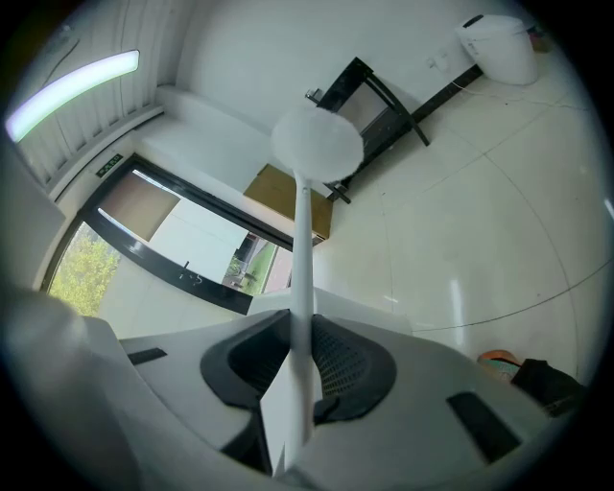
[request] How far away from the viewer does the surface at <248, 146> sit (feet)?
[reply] 4.9 ft
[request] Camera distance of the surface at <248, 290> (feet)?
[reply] 4.7 ft
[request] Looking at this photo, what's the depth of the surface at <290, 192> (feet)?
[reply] 5.4 ft
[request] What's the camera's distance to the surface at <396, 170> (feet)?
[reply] 3.7 ft
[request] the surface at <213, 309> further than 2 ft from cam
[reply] yes
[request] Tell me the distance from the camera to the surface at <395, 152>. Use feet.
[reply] 4.0 ft
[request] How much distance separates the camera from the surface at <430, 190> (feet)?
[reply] 2.5 ft
